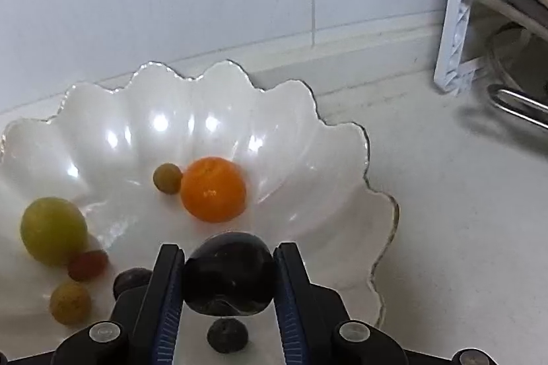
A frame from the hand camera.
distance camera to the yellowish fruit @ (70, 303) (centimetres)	22
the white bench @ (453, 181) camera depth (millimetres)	285
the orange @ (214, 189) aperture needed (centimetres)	5
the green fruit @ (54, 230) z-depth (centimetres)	24
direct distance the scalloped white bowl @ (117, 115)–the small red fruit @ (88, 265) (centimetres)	12
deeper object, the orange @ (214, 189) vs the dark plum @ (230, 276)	orange
